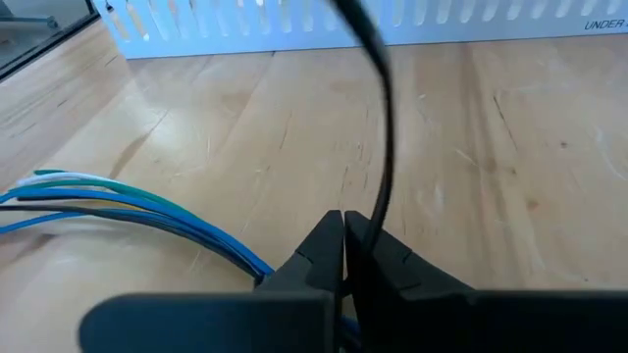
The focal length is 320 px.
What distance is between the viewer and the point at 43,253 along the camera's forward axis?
0.13 m

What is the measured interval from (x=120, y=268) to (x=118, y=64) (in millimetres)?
197

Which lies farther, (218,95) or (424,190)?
(218,95)

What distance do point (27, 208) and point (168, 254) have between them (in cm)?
7.7

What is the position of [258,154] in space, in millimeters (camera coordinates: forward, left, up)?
(159, 27, 12)

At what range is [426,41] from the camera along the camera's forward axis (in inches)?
8.34

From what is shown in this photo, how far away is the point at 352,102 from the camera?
7.12 inches

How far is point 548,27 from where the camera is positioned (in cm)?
19.9

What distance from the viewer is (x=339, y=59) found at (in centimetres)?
21.9

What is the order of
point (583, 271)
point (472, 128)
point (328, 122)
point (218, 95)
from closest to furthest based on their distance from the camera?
point (583, 271), point (472, 128), point (328, 122), point (218, 95)

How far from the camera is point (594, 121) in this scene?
0.15 meters

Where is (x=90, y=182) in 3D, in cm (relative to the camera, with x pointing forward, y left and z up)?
(14.1, 9.9, -0.2)

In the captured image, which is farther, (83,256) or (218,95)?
(218,95)

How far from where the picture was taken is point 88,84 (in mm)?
231

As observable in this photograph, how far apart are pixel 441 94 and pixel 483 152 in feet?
0.16

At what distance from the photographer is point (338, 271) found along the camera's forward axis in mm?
67

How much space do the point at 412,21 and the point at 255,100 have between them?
11.5 cm

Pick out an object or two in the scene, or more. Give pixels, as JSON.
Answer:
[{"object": "cables", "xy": [129, 200]}, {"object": "ziptie", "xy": [390, 118]}]
